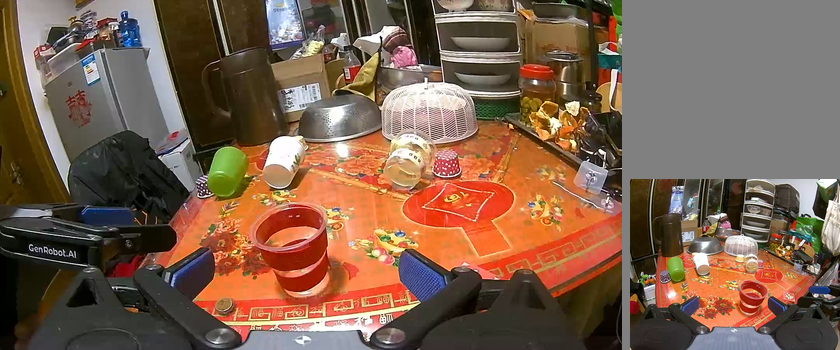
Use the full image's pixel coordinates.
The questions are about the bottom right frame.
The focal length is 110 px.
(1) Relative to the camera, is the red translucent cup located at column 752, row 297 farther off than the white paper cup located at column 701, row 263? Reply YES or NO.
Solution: NO
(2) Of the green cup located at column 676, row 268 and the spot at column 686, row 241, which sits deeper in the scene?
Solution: the spot at column 686, row 241
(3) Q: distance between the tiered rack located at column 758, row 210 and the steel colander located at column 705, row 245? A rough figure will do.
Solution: 45 cm
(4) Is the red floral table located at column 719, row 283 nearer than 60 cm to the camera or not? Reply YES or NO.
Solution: YES
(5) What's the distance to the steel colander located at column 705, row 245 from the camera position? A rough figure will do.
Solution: 61 cm
